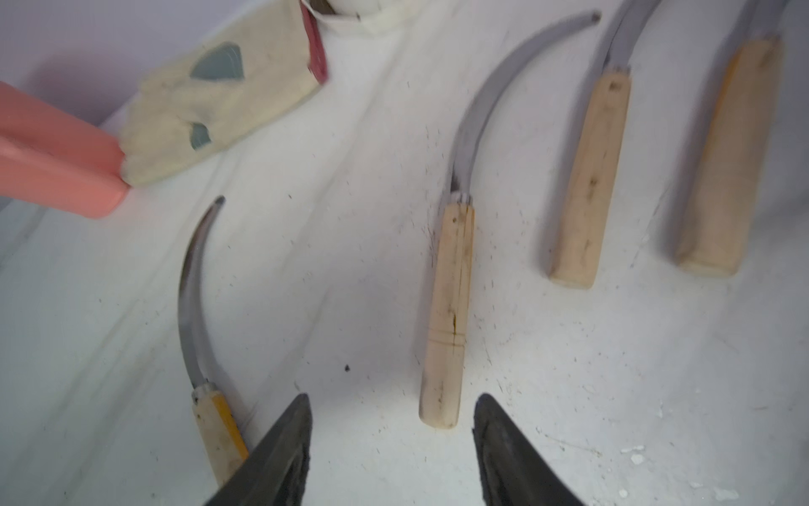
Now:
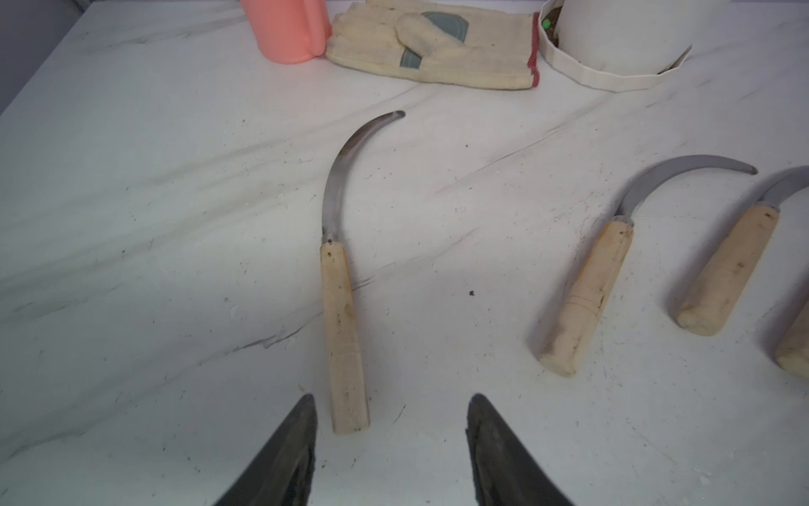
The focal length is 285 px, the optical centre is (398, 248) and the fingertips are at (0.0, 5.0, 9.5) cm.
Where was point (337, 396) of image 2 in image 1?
out of view
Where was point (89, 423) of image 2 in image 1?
out of view
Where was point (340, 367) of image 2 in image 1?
out of view
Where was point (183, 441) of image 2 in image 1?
out of view
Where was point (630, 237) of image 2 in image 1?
[466, 219]
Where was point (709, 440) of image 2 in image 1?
[631, 407]
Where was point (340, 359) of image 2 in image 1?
out of view
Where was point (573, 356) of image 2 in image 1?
[441, 411]
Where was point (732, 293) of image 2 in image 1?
[592, 228]
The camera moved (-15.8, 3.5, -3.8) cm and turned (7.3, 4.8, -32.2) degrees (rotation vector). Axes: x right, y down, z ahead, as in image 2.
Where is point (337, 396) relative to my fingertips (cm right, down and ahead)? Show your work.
Match in image 1: out of view, so can't triangulate
Estimated depth: about 18.5 cm
Right of the camera: about -4.0 cm
Down from the camera: about 9.0 cm
From the fingertips = (right, down, depth) - fingertips = (-4.0, 9.0, 18.5) - (0.0, 5.0, 9.5) = (-4.0, 4.0, 9.0) cm
Between the fingers? no
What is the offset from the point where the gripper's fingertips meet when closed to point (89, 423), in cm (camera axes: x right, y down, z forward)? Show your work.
Match in image 1: out of view, so can't triangulate
Estimated depth: about 20.0 cm
Right of the camera: about -21.8 cm
Down from the camera: about 11.6 cm
From the fingertips = (right, down, depth) - fingertips = (-21.8, 11.6, 20.0) - (0.0, 5.0, 9.5) = (-21.8, 6.6, 10.5) cm
Between the fingers? no
